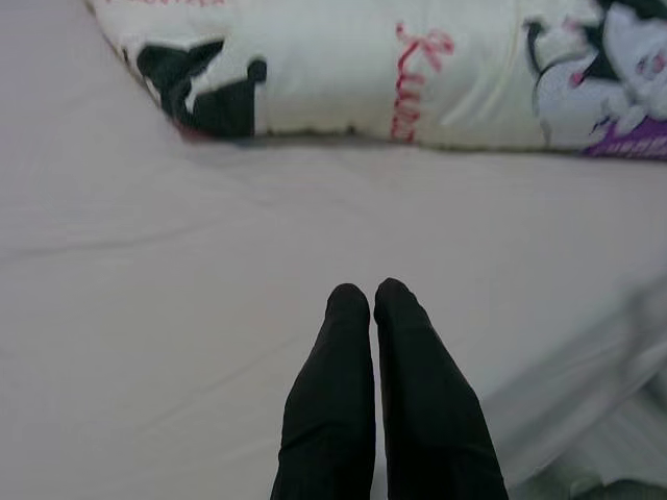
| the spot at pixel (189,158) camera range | 35.0 cm |
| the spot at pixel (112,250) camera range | 28.9 cm |
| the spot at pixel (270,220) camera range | 30.7 cm |
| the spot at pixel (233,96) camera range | 34.2 cm |
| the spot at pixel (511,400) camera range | 24.6 cm |
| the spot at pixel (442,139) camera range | 36.3 cm |
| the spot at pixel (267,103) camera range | 33.8 cm |
